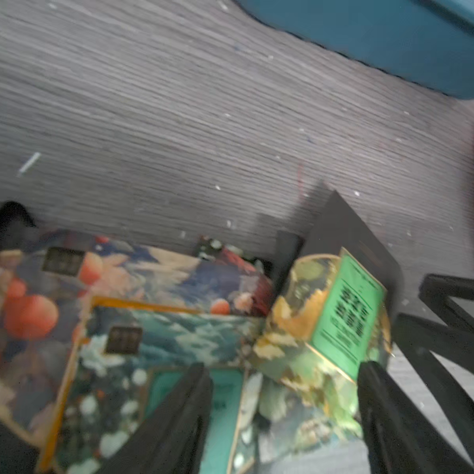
What is the distance that the fingertips are from the tea bags @ column 156, row 328? In cm, please. Tell me briefly.
Answer: The tea bags @ column 156, row 328 is located 4.6 cm from the end effector's fingertips.
